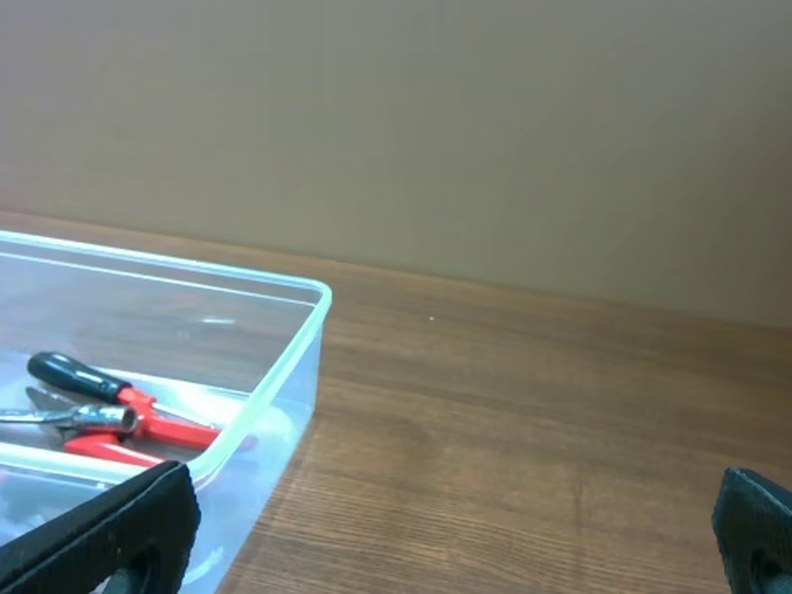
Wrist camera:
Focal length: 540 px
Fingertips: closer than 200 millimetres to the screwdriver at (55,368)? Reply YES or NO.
NO

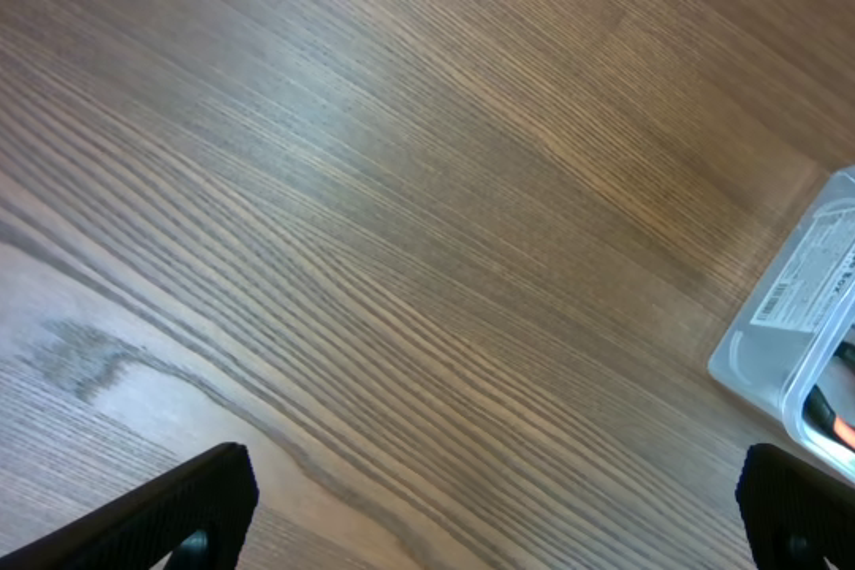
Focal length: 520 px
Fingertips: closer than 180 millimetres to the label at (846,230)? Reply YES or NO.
NO

